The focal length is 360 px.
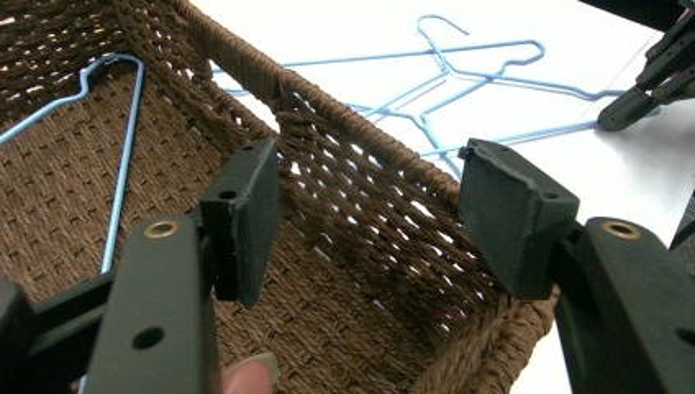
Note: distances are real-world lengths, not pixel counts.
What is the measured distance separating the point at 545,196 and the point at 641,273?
22mm

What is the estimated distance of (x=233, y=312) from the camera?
211 millimetres

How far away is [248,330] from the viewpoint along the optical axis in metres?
0.205

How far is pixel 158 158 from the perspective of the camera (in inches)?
10.81

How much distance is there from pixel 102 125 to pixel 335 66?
0.714 feet

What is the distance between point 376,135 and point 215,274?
0.092 metres

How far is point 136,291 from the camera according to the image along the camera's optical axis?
0.198ft

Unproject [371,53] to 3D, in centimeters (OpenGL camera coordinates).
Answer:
(2.6, 15.7, -38.8)

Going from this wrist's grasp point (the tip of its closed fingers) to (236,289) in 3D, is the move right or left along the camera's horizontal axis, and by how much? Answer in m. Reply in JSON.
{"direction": "left", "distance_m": 0.031}

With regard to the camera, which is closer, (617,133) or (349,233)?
(349,233)

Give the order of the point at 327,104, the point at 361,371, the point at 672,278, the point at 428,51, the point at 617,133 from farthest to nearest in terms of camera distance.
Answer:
the point at 428,51 > the point at 617,133 > the point at 361,371 > the point at 327,104 > the point at 672,278

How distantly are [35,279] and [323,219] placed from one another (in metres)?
0.178

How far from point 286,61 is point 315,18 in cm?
9.4

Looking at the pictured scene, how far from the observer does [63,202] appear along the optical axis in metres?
0.244

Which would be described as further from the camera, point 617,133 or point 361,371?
point 617,133

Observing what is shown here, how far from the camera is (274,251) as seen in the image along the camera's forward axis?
237 mm

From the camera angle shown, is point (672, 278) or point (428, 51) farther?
point (428, 51)

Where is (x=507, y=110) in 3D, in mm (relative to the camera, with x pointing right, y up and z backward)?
(157, 85, -349)

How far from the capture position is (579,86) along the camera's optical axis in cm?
38.3

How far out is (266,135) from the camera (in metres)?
0.220

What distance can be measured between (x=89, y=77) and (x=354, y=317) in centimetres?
31.1

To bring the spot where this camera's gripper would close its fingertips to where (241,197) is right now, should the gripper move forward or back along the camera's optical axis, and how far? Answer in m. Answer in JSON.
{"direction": "back", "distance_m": 0.029}

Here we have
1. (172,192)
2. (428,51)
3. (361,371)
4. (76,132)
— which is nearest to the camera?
(361,371)

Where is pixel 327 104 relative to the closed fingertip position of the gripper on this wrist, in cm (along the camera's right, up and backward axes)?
(-1.4, 3.8, -5.6)

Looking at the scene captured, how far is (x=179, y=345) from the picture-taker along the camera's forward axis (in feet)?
0.169

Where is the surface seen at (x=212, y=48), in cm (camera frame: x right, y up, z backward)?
(-8.0, 8.8, -21.0)

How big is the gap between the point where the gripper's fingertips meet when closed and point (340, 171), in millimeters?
75
